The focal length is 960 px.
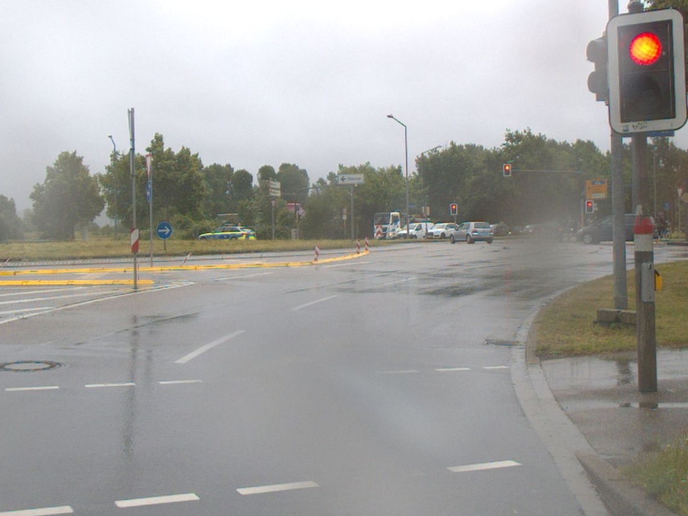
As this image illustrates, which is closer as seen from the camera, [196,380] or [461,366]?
[196,380]

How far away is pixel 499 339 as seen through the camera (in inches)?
503

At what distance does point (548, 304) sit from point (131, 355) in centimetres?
944

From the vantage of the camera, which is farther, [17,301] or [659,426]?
[17,301]

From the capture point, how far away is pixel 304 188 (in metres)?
45.6

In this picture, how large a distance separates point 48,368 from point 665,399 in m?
5.97

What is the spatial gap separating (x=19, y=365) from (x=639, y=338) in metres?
7.16

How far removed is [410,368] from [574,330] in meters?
3.42

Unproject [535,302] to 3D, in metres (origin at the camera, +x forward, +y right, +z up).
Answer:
(17.51, 3.43, -0.76)

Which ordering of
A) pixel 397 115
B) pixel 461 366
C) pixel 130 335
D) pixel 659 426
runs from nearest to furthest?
pixel 659 426, pixel 461 366, pixel 130 335, pixel 397 115

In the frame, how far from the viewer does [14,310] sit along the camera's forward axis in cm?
1576

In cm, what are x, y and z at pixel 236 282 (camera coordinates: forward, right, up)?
(2232, -250, -54)

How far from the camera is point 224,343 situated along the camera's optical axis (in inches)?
468

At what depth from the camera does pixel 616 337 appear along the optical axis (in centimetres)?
1193

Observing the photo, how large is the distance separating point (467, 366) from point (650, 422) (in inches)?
122

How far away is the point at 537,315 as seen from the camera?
566 inches

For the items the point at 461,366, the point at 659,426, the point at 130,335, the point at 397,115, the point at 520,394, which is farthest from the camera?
the point at 397,115

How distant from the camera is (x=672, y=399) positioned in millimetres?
8269

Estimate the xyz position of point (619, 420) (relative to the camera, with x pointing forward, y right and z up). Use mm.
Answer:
(7500, 2095, -1182)

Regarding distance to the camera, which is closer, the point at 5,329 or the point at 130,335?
the point at 5,329

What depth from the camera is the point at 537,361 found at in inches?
422

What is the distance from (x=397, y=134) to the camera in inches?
1790

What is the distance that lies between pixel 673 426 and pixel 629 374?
2.23 metres
